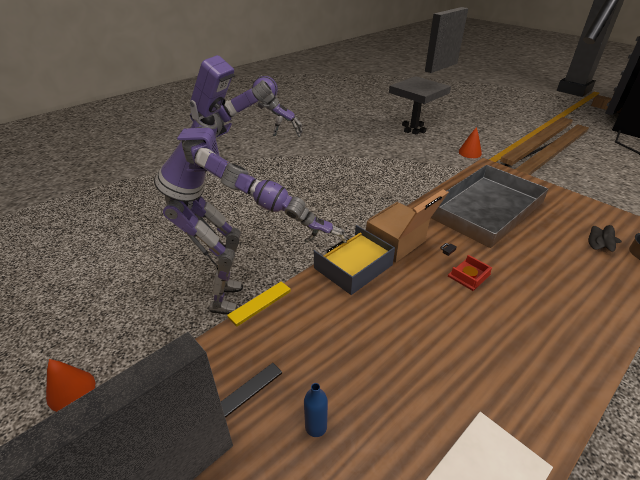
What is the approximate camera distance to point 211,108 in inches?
73.24

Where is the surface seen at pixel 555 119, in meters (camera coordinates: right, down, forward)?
(2.941, -1.505, 5.108)

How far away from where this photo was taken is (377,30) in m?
8.85

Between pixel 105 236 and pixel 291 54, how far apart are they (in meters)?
5.49

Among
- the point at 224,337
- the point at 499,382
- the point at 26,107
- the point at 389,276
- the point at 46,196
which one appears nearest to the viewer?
the point at 499,382

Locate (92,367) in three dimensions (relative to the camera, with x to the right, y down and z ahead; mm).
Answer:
(-1311, 735, 2357)

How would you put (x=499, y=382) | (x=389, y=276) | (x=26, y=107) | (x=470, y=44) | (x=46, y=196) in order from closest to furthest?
(x=499, y=382)
(x=389, y=276)
(x=46, y=196)
(x=26, y=107)
(x=470, y=44)

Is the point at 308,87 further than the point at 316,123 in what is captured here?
Yes

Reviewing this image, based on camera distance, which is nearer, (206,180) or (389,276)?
(389,276)

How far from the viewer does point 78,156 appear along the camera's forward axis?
4.38 meters

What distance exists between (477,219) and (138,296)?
7.257 ft

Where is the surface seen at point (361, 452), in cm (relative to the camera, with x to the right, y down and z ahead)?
(11.7, 59.9, 115.2)

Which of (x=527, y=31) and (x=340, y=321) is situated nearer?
(x=340, y=321)

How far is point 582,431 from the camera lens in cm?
119.8

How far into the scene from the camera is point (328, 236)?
3.30 m

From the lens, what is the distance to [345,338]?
4.787 feet

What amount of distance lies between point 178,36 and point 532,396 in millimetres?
6511

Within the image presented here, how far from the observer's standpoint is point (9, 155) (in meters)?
4.40

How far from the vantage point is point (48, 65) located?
5115 mm

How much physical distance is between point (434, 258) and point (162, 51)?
578.1 centimetres

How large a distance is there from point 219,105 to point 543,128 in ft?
14.46

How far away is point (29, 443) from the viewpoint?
73.9cm

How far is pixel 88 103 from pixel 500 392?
6150mm
